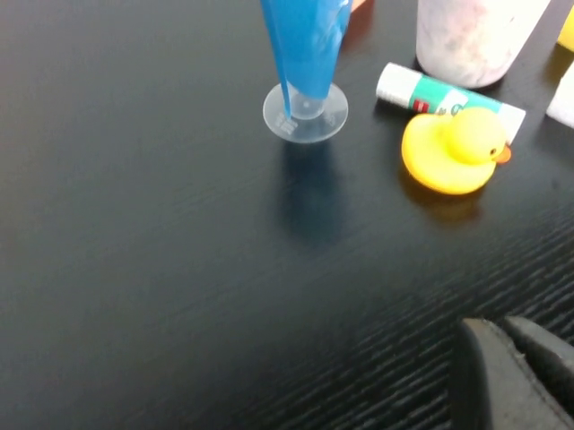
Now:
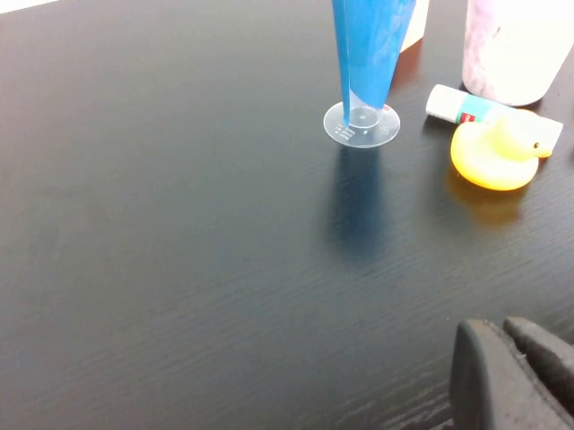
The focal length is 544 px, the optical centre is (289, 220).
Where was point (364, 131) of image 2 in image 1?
[308, 122]
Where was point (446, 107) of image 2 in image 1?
[398, 92]
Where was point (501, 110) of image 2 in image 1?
[458, 97]
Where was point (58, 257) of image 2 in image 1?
out of view
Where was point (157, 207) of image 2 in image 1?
[79, 230]
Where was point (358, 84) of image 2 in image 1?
[297, 79]
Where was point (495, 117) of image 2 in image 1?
[451, 105]
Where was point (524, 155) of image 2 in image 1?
[480, 159]
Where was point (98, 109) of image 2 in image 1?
[7, 101]
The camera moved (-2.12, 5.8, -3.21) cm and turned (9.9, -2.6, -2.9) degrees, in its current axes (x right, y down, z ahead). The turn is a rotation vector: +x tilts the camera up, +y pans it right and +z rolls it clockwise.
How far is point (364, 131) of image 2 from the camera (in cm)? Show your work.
Match in image 1: (308, 122)
Lens distortion: small
Without the rotation = (308, 122) rotated by (-9.9, 2.6, 2.9) degrees = (335, 219)
Parallax in y = 219 - 131 = 88 px
Pixels from centre = 219 - 220 = -1 px
Depth = (focal length · move down - pixels from centre · move ahead) / parallax = (544 · 5.8 - (-1) · (-3.21)) / 88 = (3155.2 - 3.21) / 88 = 3151.99 / 88 = 35.8 cm
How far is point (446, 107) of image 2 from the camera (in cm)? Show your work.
Match in image 1: (398, 92)
Lens distortion: small
Without the rotation = (398, 92) rotated by (-9.9, 2.6, 2.9) degrees = (425, 194)
Parallax in y = 194 - 107 = 87 px
Pixels from centre = 194 - 220 = -26 px
Depth = (focal length · move down - pixels from centre · move ahead) / parallax = (544 · 5.8 - (-26) · (-3.21)) / 87 = (3155.2 - 83.46) / 87 = 3071.74 / 87 = 35.3 cm
